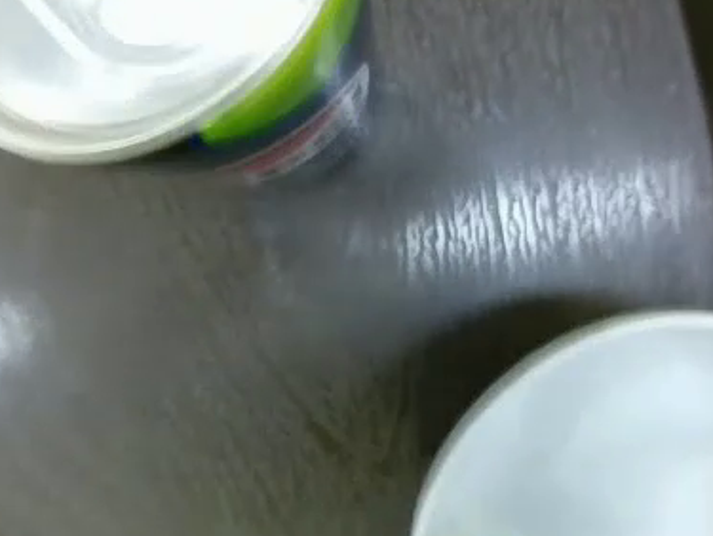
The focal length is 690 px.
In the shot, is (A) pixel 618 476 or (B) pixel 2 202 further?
(B) pixel 2 202

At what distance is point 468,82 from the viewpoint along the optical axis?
17.5cm

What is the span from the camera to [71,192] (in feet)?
0.604

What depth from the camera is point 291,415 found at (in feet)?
0.613

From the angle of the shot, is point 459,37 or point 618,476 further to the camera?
point 459,37

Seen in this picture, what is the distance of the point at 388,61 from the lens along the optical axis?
17.6 centimetres

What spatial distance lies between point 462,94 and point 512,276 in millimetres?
50

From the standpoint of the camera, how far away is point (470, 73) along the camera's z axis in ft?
0.574

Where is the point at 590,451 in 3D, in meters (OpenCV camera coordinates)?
(0.055, 0.043, 0.152)

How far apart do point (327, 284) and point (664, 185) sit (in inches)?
3.76

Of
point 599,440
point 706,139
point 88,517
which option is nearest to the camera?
point 599,440

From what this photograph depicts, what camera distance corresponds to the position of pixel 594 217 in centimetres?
17.7

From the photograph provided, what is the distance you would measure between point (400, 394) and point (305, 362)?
27mm

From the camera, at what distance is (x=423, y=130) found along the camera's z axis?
177 mm

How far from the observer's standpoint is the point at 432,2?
0.174 meters

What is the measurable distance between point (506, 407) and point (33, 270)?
0.137 m

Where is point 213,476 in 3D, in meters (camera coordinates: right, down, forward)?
(-0.042, 0.059, 0.190)

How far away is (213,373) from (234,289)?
0.080 feet

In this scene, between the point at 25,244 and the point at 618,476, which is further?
the point at 25,244

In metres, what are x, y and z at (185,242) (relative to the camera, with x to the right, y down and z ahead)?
(-0.046, -0.007, 0.184)

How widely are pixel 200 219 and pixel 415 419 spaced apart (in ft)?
0.261

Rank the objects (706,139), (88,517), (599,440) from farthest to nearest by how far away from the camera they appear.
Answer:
(88,517) > (706,139) > (599,440)

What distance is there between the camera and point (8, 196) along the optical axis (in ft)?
0.608
